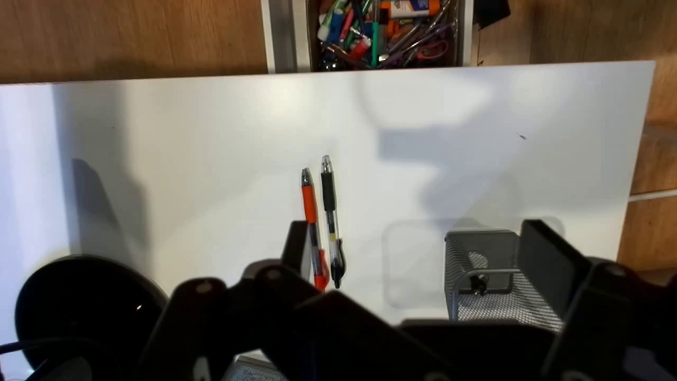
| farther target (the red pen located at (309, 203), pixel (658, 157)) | pixel (658, 157) |
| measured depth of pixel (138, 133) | 15.7 inches |
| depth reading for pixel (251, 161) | 15.6 inches |
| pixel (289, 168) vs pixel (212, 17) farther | pixel (212, 17) |
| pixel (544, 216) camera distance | 15.4 inches |
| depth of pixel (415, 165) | 15.2 inches |
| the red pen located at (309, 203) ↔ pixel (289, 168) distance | 1.6 inches |
